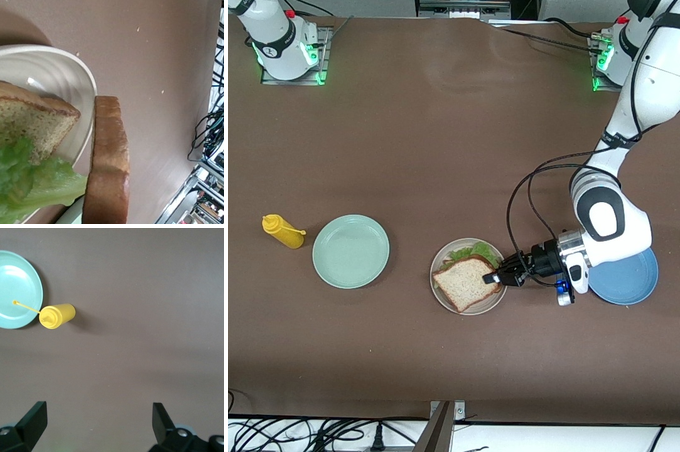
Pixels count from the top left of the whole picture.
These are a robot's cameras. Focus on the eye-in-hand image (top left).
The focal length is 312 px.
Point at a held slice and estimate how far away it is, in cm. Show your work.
Position in the image: (108, 179)
Opposite edges: (84, 200), (128, 204)
Apparent span = √((128 - 84)² + (204 - 200)²) = 44 px
Actual span ≈ 1.7 cm
Distance from the camera = focal length · actual span / apparent span = 312 · 1.7 / 44 = 12.1 cm
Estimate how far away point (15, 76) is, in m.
0.20
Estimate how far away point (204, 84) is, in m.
0.66
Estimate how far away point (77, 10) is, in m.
0.23
